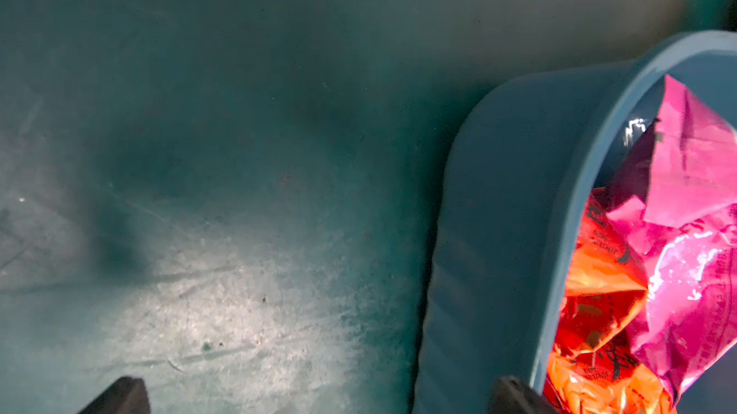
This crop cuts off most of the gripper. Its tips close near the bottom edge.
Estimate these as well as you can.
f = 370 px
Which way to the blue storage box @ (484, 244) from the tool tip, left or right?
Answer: right
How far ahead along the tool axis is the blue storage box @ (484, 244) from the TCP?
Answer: 4.0 cm
